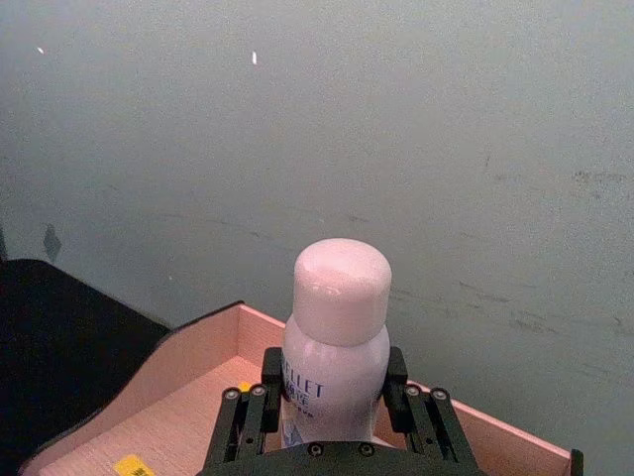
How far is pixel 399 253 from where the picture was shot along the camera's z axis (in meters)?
0.351

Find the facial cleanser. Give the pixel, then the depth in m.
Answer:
[335,347], 0.130 m

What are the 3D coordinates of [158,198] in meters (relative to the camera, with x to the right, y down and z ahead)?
(-0.210, -0.053, 0.522)

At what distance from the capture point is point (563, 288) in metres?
0.287

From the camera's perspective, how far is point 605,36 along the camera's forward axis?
24.3 cm

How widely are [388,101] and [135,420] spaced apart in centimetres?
32.0

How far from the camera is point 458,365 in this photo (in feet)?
1.132

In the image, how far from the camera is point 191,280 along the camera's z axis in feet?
1.713

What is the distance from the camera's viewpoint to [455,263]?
32.7 cm

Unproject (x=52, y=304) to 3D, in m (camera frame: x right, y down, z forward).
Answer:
(-0.404, 0.103, 0.597)

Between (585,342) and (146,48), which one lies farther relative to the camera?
(146,48)

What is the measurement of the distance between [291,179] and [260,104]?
8.4cm

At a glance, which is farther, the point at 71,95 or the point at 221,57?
the point at 71,95

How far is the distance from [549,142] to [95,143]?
0.581 metres

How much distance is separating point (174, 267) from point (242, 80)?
0.881 ft

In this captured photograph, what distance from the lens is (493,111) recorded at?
28.6cm

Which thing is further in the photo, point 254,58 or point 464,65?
point 254,58

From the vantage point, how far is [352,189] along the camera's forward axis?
1.192ft
